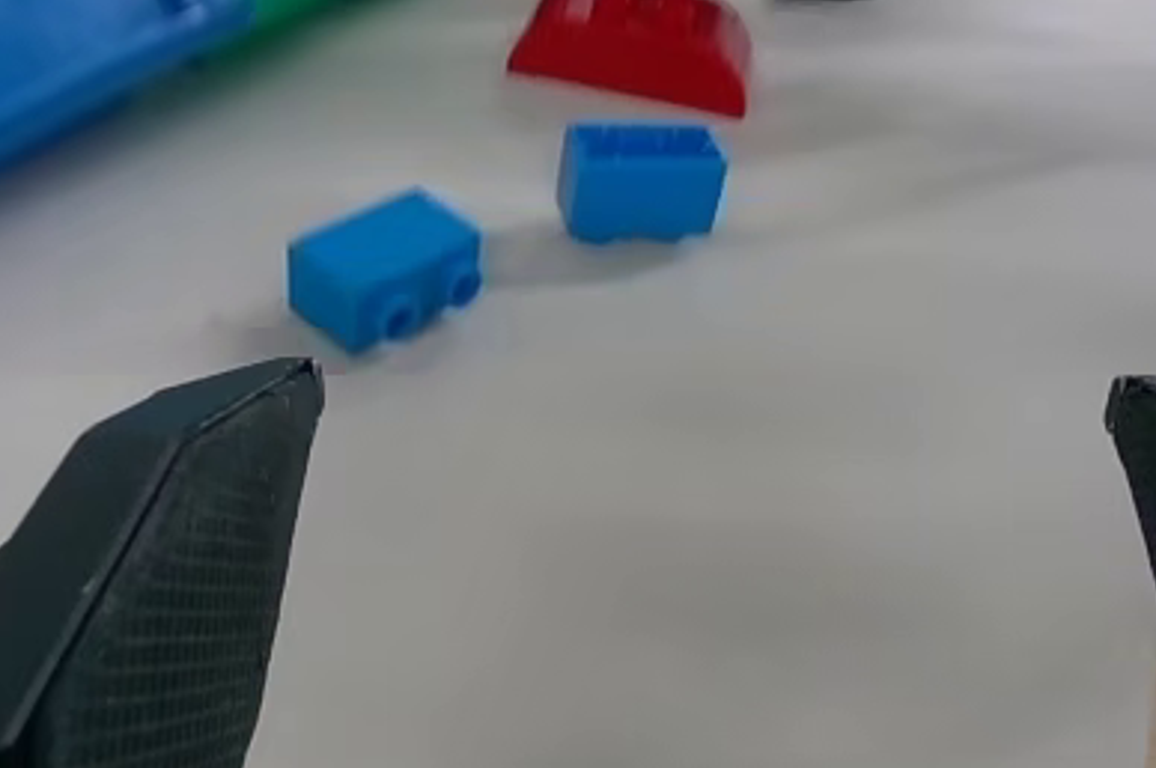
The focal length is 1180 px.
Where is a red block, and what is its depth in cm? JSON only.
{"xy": [668, 43], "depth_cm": 28.7}
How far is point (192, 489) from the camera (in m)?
0.074
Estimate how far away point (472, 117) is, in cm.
27.5
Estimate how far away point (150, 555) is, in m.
0.068
